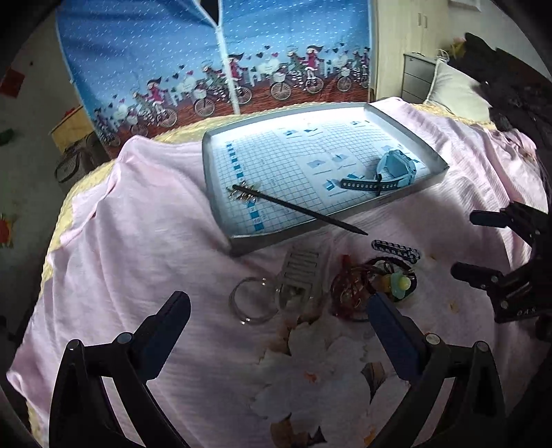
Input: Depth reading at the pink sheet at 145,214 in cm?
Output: 24.8
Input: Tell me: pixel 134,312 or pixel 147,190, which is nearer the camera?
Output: pixel 134,312
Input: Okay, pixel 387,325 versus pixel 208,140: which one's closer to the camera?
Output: pixel 387,325
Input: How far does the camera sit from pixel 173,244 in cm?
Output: 21.6
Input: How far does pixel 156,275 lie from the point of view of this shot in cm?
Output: 18.5
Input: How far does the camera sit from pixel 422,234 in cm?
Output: 21.2
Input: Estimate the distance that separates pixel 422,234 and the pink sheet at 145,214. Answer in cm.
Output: 35.7
